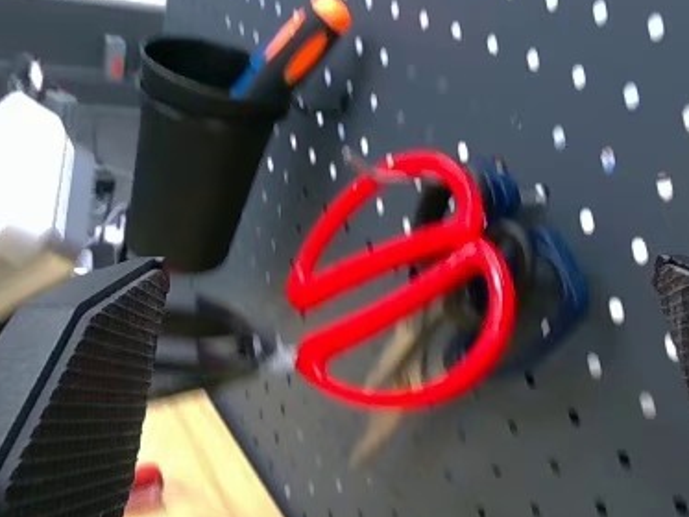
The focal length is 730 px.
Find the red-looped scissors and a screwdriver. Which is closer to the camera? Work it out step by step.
Red-looped scissors: at (447, 250), depth ≈ 24.9 cm
Screwdriver: at (279, 65), depth ≈ 34.9 cm
Depths: 24.9 < 34.9
Closer: red-looped scissors
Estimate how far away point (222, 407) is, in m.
0.553
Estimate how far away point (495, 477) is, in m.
0.302
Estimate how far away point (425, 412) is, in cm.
34.0
